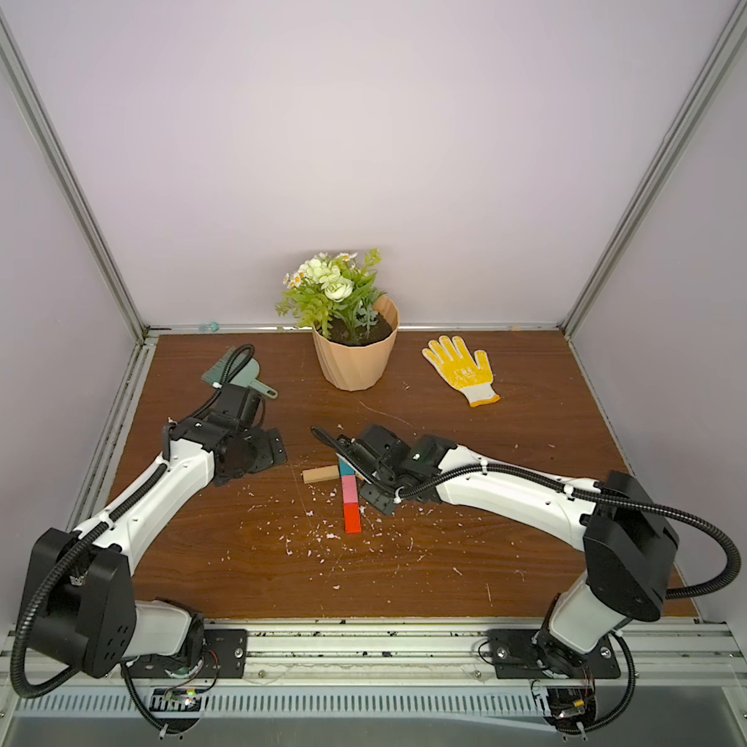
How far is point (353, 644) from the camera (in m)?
0.77
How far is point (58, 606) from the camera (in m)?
0.44
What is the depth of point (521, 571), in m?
0.83
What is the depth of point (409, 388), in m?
1.11
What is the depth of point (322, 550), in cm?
85.9
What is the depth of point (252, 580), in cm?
83.2
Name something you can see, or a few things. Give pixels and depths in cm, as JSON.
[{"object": "left natural wooden block", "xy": [309, 475], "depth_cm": 94.5}, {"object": "artificial green white plant", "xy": [343, 301], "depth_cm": 87.5}, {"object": "yellow work glove", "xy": [474, 376], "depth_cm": 112.2}]
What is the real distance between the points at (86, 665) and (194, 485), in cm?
20.5
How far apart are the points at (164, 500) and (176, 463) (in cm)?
5.6
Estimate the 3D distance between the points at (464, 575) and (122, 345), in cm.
98.6
